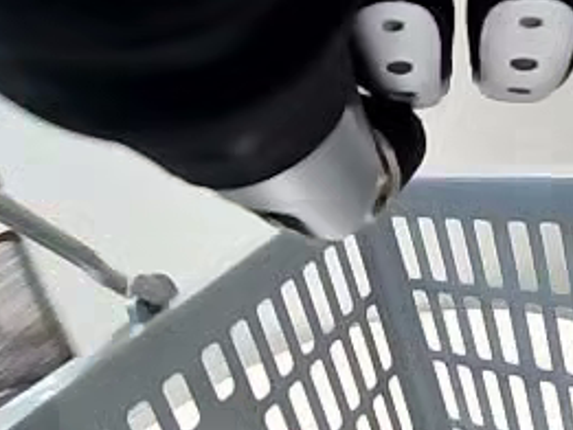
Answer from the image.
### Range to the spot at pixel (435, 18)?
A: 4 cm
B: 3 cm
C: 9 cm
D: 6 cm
C

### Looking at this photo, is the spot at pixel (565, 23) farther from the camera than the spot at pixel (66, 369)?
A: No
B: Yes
A

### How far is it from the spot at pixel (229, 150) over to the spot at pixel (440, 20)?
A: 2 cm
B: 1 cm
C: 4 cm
C

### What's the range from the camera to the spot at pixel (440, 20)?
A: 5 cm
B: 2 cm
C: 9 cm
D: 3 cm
C

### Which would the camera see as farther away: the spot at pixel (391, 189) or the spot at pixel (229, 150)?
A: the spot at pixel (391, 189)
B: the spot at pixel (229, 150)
A

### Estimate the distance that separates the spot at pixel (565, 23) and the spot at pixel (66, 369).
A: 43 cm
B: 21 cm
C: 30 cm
B

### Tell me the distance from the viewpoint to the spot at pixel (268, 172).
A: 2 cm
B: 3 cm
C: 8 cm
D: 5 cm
C

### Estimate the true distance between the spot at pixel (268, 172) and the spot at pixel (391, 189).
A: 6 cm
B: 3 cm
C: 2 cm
B

